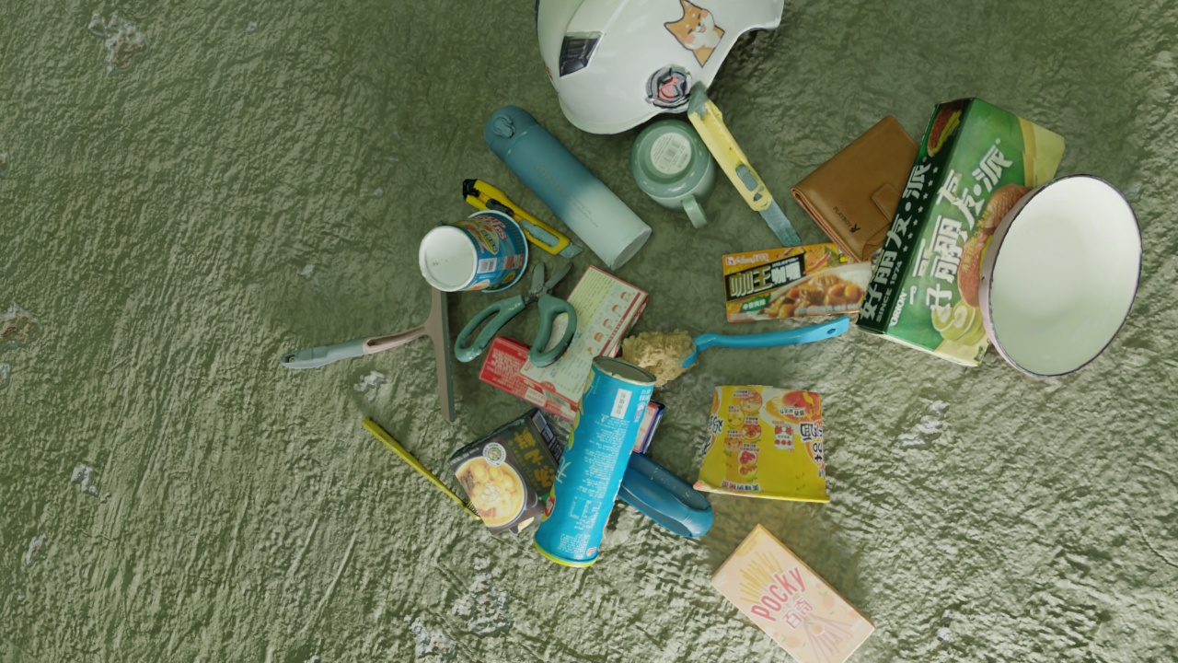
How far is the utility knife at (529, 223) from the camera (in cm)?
98.8
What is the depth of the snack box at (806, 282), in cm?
90.4
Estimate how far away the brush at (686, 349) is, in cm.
90.7
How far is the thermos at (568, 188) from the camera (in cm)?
94.8
